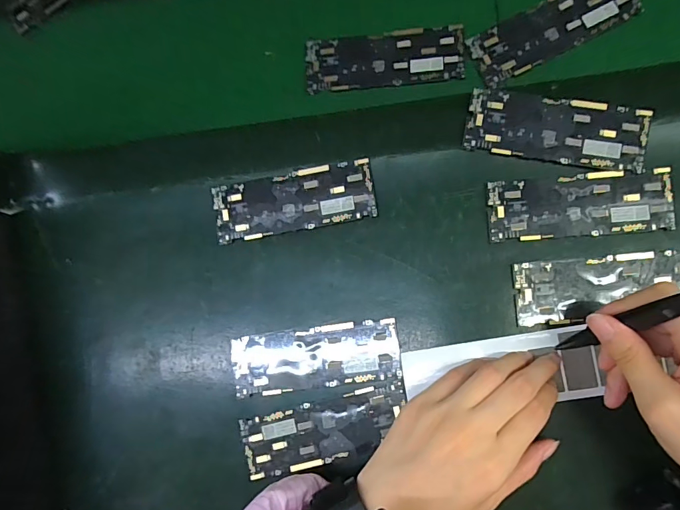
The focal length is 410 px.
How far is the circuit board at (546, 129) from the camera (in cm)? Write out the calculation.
Edge pixels: (466, 118), (647, 143)
Physical size ≈ 13.0 cm
Size in the image = √((647 - 466)² + (143 - 118)²) = 183 px
Depth = focal length · physical size / size in the image = 410 · 13.0 / 183 = 29.1 cm
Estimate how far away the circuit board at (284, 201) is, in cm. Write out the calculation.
Edge pixels: (215, 216), (374, 187)
Physical size ≈ 12.2 cm
Size in the image = √((374 - 215)² + (216 - 187)²) = 162 px
Depth = focal length · physical size / size in the image = 410 · 12.2 / 162 = 30.9 cm
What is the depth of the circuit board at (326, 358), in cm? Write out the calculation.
Edge pixels: (232, 368), (399, 347)
Physical size ≈ 12.4 cm
Size in the image = √((399 - 232)² + (368 - 347)²) = 168 px
Depth = focal length · physical size / size in the image = 410 · 12.4 / 168 = 30.3 cm
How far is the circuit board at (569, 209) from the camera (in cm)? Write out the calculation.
Edge pixels: (486, 212), (673, 198)
Physical size ≈ 13.1 cm
Size in the image = √((673 - 486)² + (212 - 198)²) = 188 px
Depth = focal length · physical size / size in the image = 410 · 13.1 / 188 = 28.6 cm
